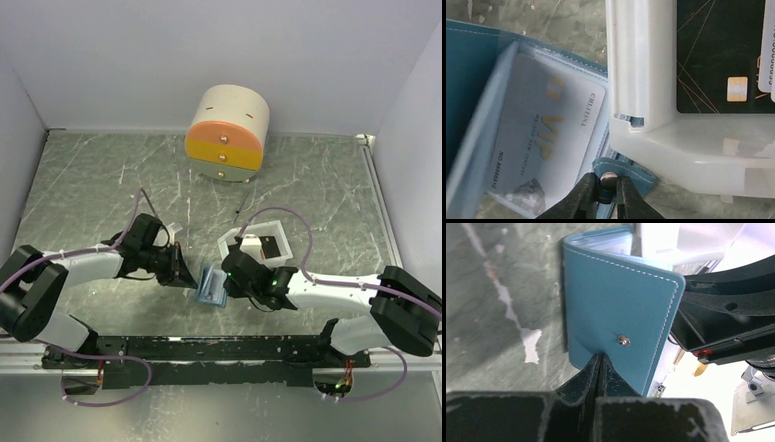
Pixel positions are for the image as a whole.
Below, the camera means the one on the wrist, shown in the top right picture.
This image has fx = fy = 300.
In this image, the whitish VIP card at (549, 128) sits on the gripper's left.
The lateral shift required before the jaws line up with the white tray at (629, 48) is 7mm right.
